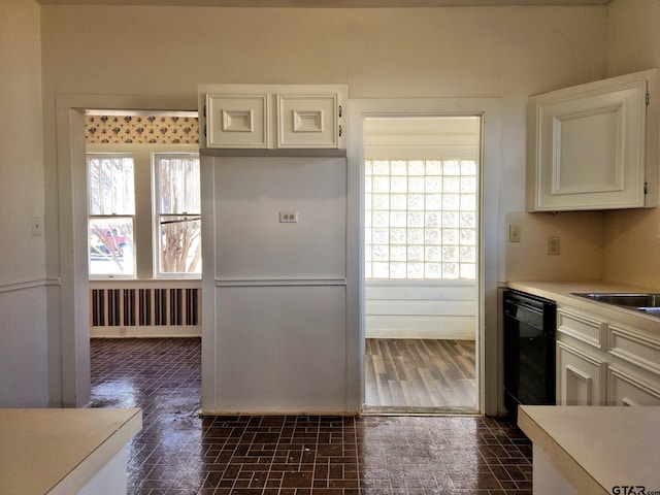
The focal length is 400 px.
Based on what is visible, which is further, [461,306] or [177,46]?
[461,306]

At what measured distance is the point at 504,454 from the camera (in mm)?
2234

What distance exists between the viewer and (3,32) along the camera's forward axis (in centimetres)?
242

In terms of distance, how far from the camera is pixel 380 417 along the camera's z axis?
268 centimetres

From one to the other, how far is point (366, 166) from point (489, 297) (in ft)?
8.37

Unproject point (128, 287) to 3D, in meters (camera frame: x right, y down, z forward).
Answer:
(-2.45, 0.48, 4.82)

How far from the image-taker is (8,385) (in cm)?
245

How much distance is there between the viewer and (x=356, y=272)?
2717 mm

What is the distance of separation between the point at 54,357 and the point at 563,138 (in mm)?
3686

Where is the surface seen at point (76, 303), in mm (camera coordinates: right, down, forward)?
(-1778, 395, 2783)

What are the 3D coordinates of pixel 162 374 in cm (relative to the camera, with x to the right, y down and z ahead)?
(-150, 114, 355)

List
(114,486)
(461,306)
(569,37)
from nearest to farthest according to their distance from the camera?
(114,486) < (569,37) < (461,306)

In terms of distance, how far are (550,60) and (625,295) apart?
63.2 inches

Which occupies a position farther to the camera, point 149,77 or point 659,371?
point 149,77

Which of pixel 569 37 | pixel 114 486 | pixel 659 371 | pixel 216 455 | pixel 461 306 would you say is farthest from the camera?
pixel 461 306

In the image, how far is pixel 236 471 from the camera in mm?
2072

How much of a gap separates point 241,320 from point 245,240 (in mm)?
547

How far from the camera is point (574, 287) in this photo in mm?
2395

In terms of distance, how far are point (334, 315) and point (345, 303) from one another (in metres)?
0.11

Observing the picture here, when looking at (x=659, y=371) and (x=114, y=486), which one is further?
(x=659, y=371)

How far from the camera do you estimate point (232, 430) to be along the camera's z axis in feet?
8.20

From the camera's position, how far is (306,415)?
2695 millimetres

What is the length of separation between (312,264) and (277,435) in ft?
3.60
